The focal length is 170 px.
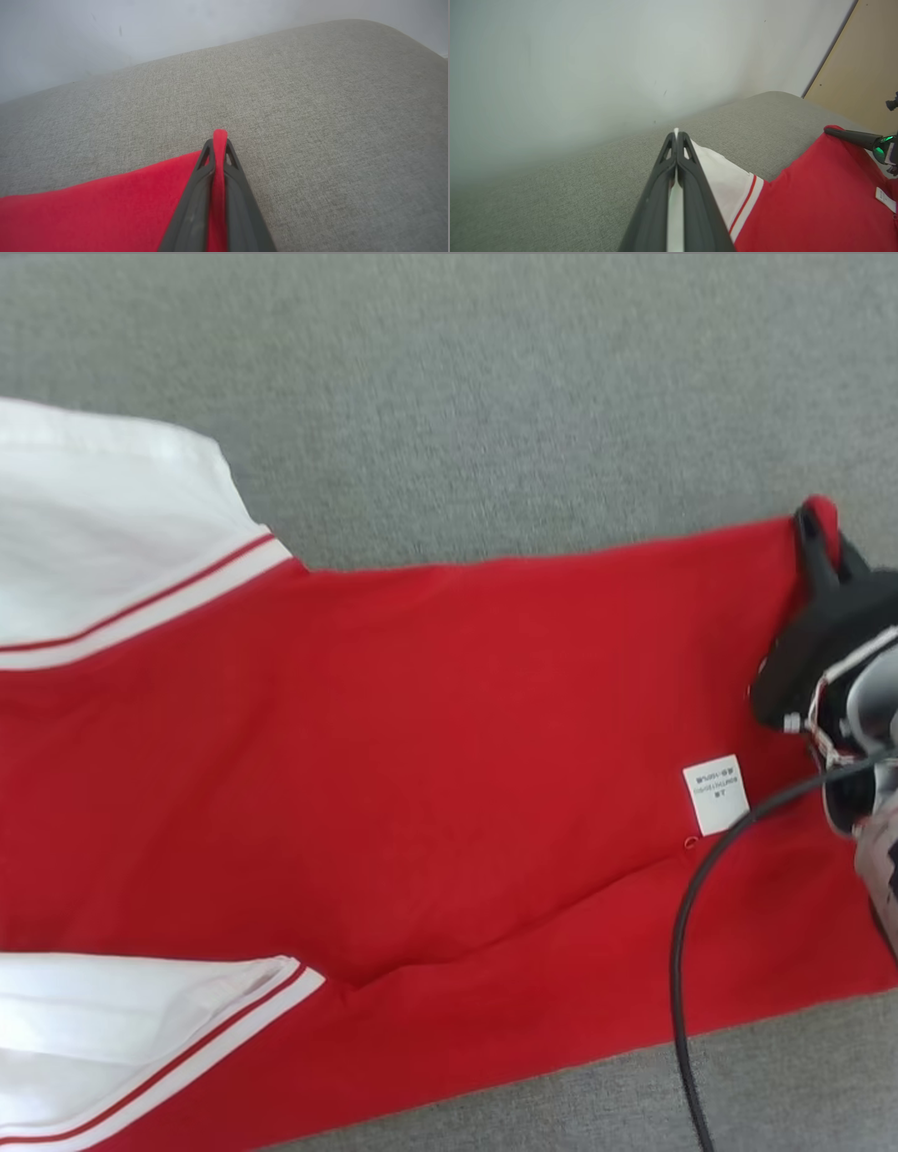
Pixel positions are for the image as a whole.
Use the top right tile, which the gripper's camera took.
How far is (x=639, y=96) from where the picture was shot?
43.4 centimetres

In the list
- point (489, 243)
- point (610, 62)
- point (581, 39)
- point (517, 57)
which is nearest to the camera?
point (489, 243)

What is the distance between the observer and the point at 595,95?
0.365 meters

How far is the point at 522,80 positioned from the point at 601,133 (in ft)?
0.615

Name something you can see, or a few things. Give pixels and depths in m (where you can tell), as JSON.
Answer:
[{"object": "pale wall", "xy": [590, 69], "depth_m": 0.332}, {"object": "tan panel", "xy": [863, 60]}]

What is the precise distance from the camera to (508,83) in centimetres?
26.1

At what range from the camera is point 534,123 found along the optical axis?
31.1cm

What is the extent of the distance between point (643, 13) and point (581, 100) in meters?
0.218

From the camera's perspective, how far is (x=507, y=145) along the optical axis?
0.297 metres

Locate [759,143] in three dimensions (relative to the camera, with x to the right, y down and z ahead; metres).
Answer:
(0.163, 0.042, 0.315)

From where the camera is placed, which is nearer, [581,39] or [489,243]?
[489,243]

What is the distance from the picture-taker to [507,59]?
247 millimetres

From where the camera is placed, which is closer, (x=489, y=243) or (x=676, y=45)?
(x=489, y=243)

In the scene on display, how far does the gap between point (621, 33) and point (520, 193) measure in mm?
305

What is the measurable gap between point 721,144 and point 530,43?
1.140ft

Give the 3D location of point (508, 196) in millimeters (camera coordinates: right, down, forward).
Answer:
(-177, 81, 177)

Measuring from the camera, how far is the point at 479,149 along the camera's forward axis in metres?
0.272

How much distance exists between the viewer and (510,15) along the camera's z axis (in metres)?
0.225
